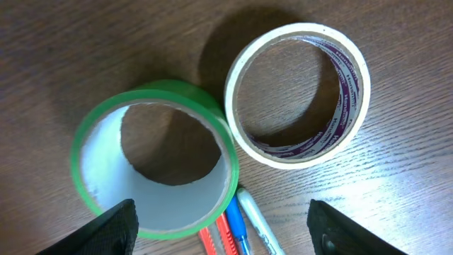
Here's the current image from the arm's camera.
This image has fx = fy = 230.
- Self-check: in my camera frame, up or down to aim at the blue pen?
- Down
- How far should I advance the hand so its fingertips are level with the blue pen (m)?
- Approx. 0.066 meters
